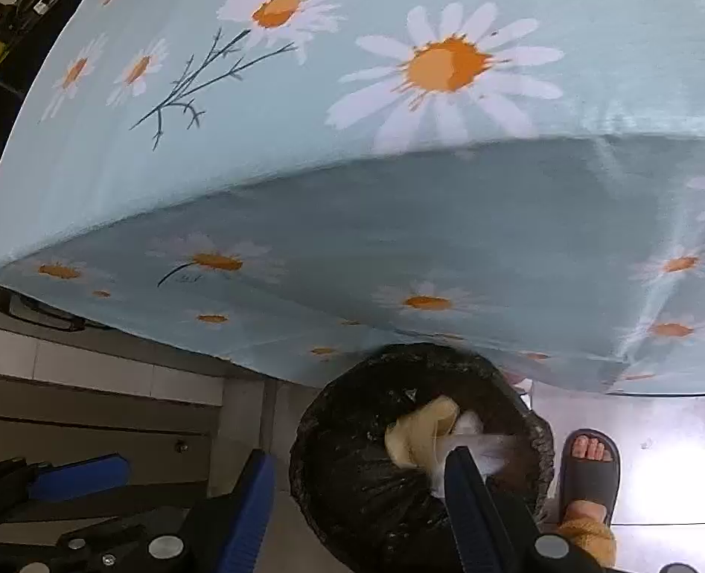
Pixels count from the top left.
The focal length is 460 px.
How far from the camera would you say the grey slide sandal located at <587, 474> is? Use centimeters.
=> Depth: 72 cm.
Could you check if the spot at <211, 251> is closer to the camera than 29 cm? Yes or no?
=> Yes.
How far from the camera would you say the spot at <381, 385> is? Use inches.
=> Somewhere near 18 in.
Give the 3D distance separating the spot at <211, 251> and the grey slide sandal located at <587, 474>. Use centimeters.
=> Estimated: 82 cm.
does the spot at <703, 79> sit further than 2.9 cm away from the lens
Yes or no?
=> Yes.
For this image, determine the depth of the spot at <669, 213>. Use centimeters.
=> Estimated at 10 cm.
